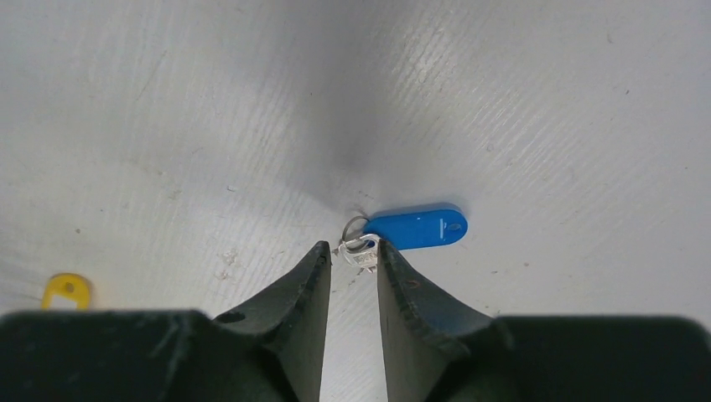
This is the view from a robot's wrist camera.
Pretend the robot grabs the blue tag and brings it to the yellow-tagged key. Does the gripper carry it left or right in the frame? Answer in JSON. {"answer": "left"}
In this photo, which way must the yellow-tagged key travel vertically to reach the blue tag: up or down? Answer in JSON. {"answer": "up"}
